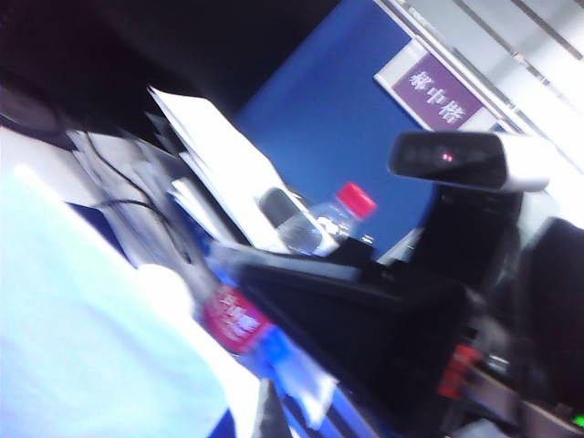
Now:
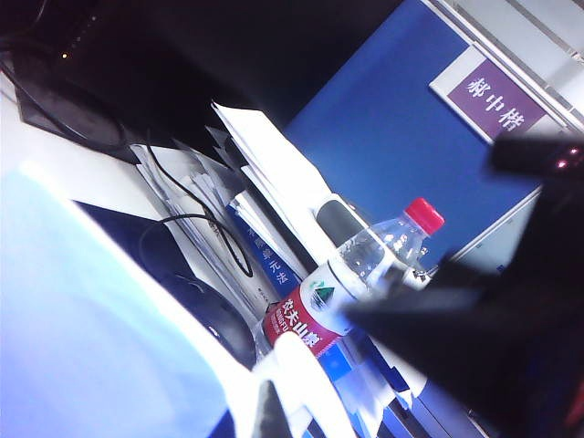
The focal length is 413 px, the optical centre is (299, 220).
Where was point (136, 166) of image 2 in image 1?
[72, 152]
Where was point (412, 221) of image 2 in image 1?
[343, 205]
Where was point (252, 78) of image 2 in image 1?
[196, 64]
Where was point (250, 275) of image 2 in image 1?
[190, 262]
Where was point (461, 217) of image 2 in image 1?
[404, 206]
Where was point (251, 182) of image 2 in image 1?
[189, 168]
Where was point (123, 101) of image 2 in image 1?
[58, 85]
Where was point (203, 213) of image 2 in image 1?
[141, 199]
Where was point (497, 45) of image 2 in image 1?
[439, 39]
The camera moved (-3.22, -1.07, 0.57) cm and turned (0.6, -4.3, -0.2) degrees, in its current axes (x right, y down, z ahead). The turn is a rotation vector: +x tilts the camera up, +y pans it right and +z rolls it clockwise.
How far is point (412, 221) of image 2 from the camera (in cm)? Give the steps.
Same point in image 1: (343, 205)
Lens distortion: small
With the camera's turn undone = (343, 205) rotated by (-0.6, 4.3, 0.2) degrees = (375, 209)
Disparity in x = 375 - 412 = -37 px
Pixels from centre = 375 - 299 = 76 px
Depth = (focal length * move right - pixels from centre * move ahead) / disparity = (413 * (-3.22) - 76 * 0.57) / (-37) = (-1329.86 - 43.32) / (-37) = -1373.18 / (-37) = 37.1 cm
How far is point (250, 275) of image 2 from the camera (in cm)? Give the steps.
Same point in image 1: (190, 262)
Lens distortion: small
With the camera's turn undone = (190, 262) rotated by (-0.6, 4.3, 0.2) degrees = (222, 265)
Disparity in x = 222 - 250 = -28 px
Pixels from centre = 222 - 299 = -77 px
Depth = (focal length * move right - pixels from centre * move ahead) / disparity = (413 * (-3.22) - (-77) * 0.57) / (-28) = (-1329.86 - (-43.89)) / (-28) = -1285.97 / (-28) = 45.9 cm
